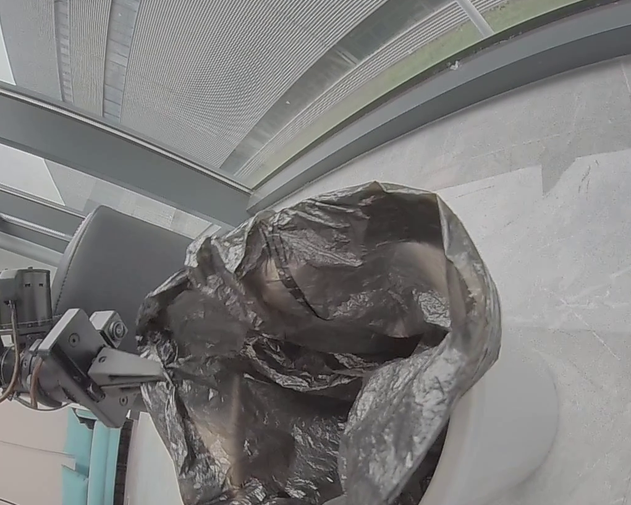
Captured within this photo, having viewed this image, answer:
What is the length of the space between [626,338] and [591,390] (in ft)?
0.198

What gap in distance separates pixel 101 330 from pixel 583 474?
46.8 cm

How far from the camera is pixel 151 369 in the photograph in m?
0.210

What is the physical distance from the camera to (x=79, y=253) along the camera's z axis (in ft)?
1.268

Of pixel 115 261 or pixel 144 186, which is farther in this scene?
pixel 144 186

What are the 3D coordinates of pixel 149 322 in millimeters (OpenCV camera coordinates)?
(-118, 45, 211)

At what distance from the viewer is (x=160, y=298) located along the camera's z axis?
0.663ft

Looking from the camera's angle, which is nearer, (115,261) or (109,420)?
(109,420)

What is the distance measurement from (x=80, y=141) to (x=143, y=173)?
0.245 meters

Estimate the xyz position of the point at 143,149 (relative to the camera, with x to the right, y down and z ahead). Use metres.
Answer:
(-0.580, -0.368, 1.038)

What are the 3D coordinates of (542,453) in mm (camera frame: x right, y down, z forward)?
(211, 175, 209)

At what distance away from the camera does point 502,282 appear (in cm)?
34.2

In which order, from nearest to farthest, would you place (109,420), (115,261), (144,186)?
(109,420)
(115,261)
(144,186)

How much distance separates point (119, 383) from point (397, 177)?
1.793 feet

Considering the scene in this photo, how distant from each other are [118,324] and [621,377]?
1.580 feet

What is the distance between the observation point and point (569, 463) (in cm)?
19.6

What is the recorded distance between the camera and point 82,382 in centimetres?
21.7

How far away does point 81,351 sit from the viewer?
0.723 feet

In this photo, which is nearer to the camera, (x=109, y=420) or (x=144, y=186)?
(x=109, y=420)

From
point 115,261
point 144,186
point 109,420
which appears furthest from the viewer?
point 144,186

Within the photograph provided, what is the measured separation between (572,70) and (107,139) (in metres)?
1.219

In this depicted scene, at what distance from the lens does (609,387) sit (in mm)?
201

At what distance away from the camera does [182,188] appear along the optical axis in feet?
3.630
